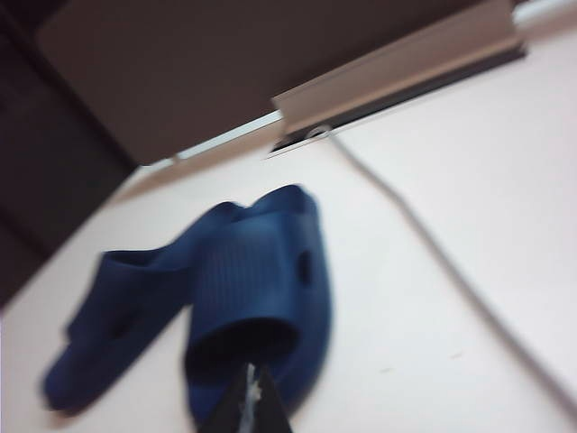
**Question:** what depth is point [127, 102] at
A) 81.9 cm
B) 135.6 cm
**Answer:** A) 81.9 cm

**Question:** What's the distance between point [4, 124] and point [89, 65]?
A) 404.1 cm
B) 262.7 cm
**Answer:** B) 262.7 cm

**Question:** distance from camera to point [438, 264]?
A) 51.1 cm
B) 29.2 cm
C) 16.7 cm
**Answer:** B) 29.2 cm

